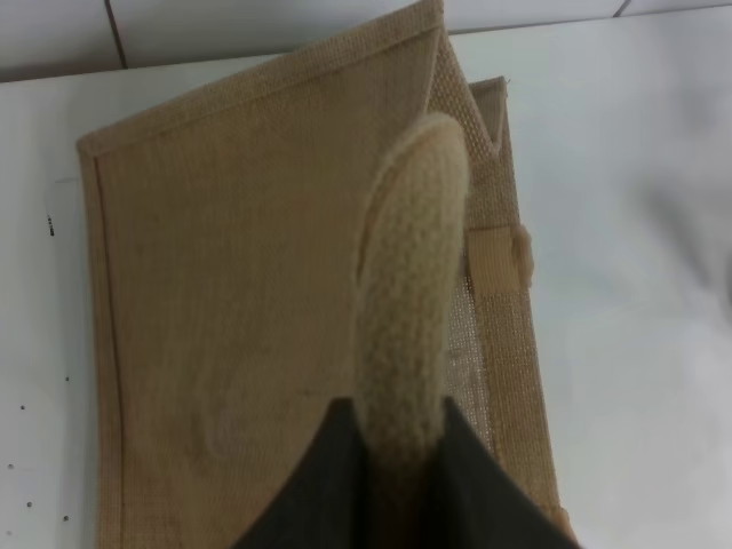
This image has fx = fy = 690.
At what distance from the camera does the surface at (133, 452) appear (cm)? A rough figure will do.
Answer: 42
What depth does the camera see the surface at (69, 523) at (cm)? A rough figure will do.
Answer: 43
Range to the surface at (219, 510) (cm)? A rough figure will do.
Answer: 39
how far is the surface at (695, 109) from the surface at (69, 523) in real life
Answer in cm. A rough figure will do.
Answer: 53
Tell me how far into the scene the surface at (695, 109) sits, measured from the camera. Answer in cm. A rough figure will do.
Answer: 53
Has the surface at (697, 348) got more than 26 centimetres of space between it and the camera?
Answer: yes
